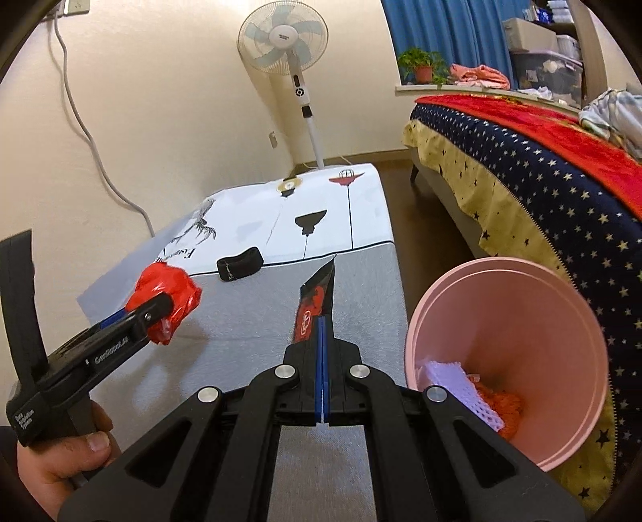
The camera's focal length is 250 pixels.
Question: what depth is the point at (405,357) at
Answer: about 7.6 inches

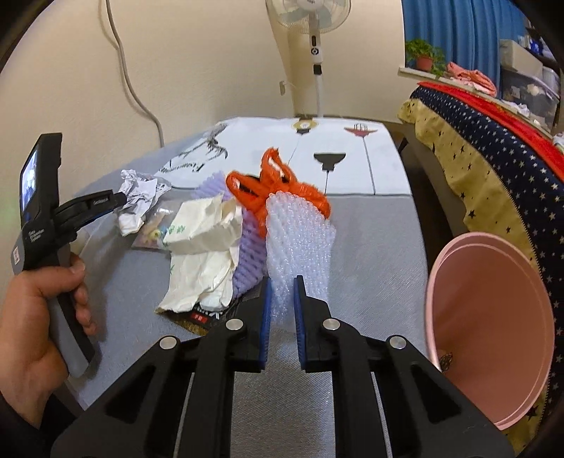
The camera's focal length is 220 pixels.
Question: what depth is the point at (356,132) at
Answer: about 16.4 inches

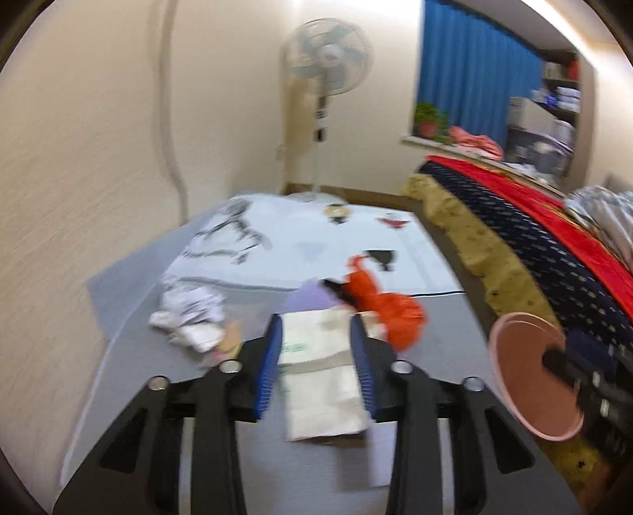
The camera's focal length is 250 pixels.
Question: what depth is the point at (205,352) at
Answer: about 8.8 inches

